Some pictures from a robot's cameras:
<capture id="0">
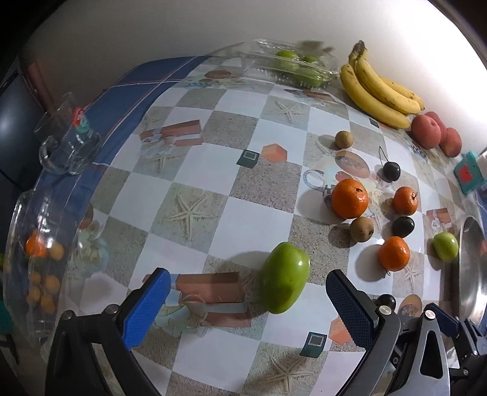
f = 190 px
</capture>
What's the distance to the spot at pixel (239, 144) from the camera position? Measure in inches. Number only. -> 8.4
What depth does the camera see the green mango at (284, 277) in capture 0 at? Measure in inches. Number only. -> 4.9
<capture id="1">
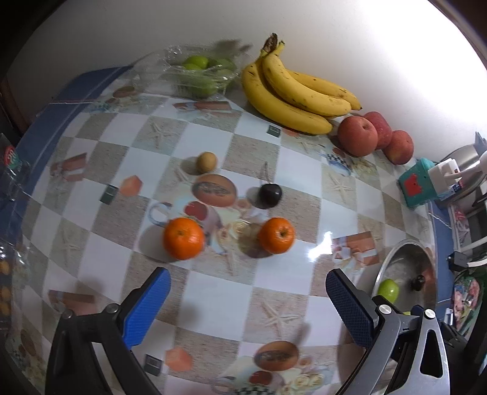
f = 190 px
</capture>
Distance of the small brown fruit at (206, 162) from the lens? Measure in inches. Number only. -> 7.8
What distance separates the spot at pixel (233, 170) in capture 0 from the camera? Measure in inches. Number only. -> 7.9
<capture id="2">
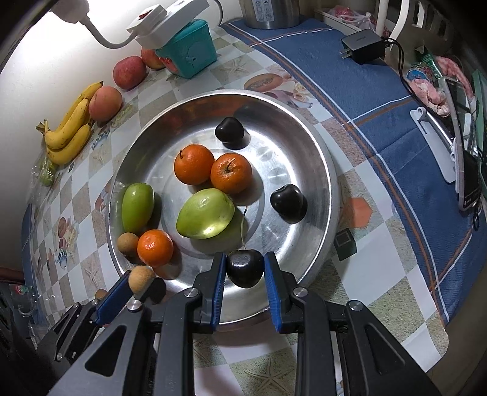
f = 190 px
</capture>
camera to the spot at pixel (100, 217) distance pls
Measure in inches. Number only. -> 8.5
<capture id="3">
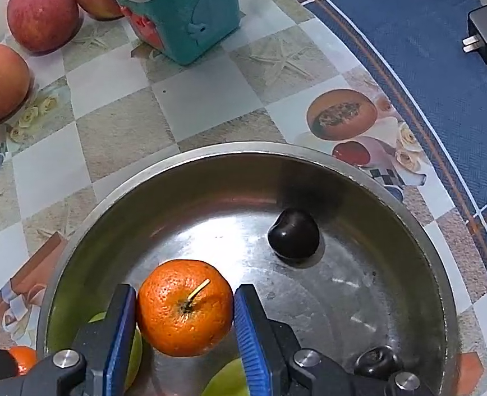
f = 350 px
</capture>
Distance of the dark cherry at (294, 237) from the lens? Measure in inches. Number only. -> 7.3
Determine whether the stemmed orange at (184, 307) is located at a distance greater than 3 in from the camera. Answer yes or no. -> yes
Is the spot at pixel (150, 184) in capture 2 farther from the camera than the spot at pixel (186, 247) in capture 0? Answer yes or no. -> yes
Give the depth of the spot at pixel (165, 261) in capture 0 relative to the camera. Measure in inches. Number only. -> 6.3
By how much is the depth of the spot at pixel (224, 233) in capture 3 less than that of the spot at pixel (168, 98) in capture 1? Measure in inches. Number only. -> 1.8
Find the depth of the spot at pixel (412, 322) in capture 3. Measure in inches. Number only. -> 6.8
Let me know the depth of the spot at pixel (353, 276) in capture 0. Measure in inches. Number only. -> 6.1
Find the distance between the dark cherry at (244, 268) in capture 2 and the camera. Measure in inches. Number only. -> 4.5
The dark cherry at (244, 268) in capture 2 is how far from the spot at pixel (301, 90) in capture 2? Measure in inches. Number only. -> 8.4
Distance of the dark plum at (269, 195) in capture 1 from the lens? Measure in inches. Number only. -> 8.0
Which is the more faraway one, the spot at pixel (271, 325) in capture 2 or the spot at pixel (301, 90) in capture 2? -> spot at pixel (301, 90) in capture 2
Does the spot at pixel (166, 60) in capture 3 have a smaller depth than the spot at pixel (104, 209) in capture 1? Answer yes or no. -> no
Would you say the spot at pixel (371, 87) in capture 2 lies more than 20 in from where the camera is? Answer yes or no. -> no
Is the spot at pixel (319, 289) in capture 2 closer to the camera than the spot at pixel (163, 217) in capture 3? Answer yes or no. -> yes
